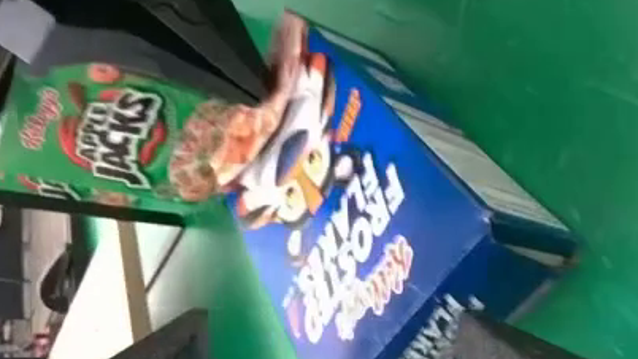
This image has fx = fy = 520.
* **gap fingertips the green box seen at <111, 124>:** 15.2 centimetres
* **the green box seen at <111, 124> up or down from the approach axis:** up
